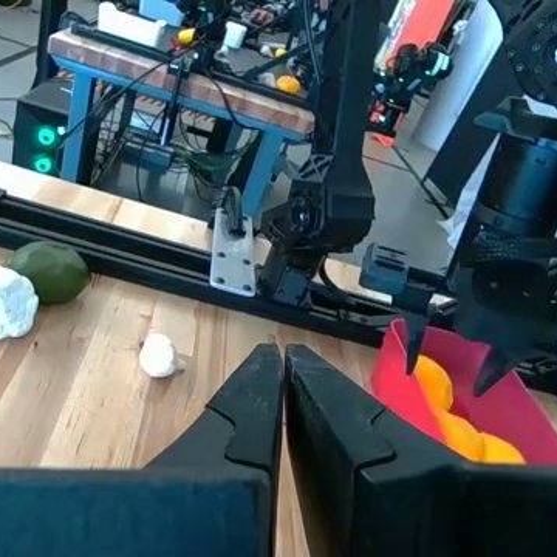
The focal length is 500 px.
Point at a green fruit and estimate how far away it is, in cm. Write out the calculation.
Location: (45, 262)
Endpoints: (27, 244), (76, 296)
Size in the image = √((76 − 27)² + (296 − 244)²) = 71 px
Physical size ≈ 6.2 cm
Distance = focal length × physical size / size in the image = 500 × 6.2 / 71 = 43.7 cm
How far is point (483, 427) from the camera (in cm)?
48.4
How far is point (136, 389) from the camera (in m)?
0.41
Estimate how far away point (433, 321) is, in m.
0.55
